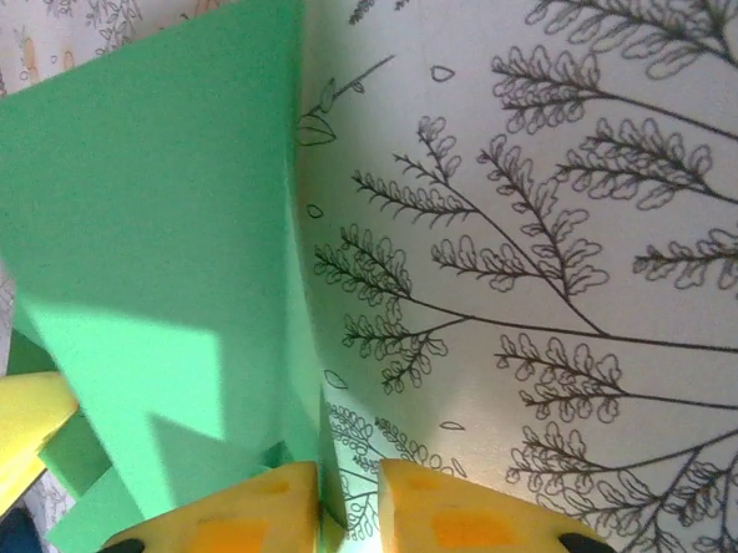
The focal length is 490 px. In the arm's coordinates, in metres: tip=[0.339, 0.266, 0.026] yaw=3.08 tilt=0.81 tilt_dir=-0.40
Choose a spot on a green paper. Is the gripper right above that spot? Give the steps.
Green paper: pixel (105, 511)
Going straight down, the gripper lands at: (348, 483)
Error right in the picture ≈ -0.083 m
Error up in the picture ≈ -0.036 m
Picture right, in the arm's axes = (cos(yaw), sin(yaw)) = (cos(3.08), sin(3.08)) = (-0.998, 0.062)
Picture up, in the arm's axes = (-sin(yaw), cos(yaw)) = (-0.062, -0.998)
Move = error right * picture right + error up * picture up = -0.083 * (-0.998, 0.062) + (-0.036) * (-0.062, -0.998) = (0.085, 0.031) m
Target = tip + move = (0.339, 0.266) + (0.085, 0.031) = (0.424, 0.297) m
Distance to move = sqrt(0.085^2 + 0.031^2) = 0.090 m
Lined up (within 0.02 m)? 0.090 >= 0.02, so no
